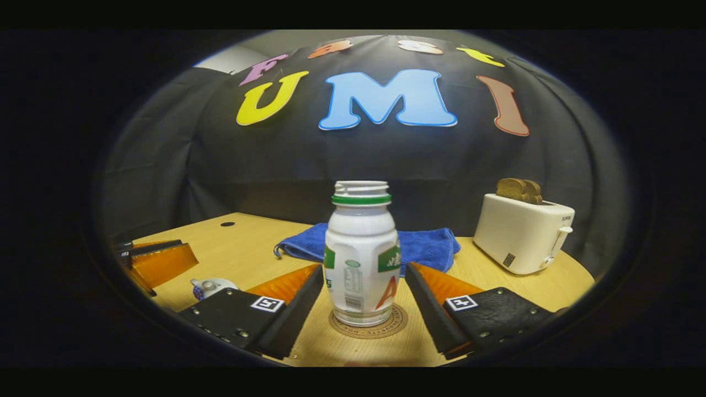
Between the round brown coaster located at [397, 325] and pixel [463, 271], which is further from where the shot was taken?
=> Probably pixel [463, 271].
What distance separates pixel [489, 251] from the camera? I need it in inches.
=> Pixel [489, 251] sits about 11.9 inches away.
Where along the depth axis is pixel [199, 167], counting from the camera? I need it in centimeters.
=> Approximately 56.7 centimeters.
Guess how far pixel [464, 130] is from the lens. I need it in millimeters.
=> 368 millimeters from the camera.
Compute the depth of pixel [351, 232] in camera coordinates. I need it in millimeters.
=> That's 120 millimeters.
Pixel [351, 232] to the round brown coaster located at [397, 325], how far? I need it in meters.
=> Close to 0.145 meters.
